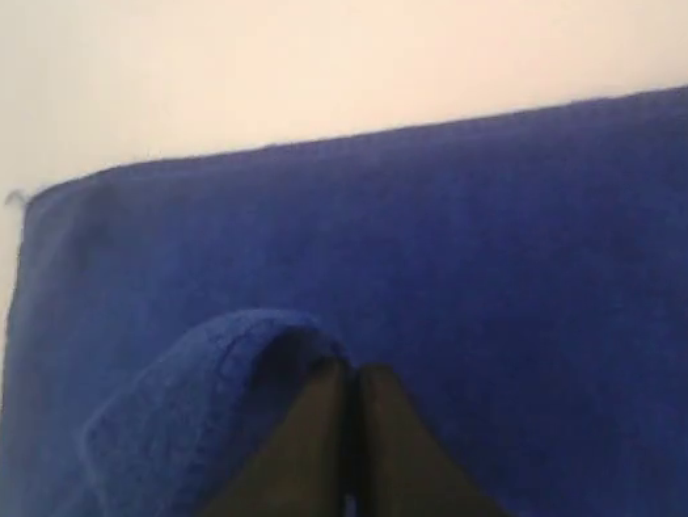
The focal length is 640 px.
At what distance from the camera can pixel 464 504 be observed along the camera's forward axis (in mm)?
74

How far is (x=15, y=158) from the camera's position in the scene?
276 millimetres

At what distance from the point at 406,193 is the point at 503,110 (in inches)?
1.45

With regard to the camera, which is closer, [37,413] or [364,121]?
[364,121]

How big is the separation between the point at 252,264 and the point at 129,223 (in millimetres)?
57

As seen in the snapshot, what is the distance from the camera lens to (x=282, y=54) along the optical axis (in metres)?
0.225

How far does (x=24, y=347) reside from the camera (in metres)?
0.252

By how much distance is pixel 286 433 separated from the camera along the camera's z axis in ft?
0.295

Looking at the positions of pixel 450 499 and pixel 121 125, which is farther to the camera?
pixel 121 125

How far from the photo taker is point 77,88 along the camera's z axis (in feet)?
0.874

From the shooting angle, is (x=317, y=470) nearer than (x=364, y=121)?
Yes

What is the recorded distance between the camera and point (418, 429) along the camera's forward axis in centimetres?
9.2

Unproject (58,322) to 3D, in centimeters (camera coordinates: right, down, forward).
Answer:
(-10.6, 2.4, 24.4)

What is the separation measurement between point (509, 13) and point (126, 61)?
151 millimetres

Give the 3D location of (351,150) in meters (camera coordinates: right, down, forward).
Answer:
(0.003, -0.034, 0.204)

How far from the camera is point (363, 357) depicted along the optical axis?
0.187 m

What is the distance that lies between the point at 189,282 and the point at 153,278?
0.051ft

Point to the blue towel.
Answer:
[194, 387]
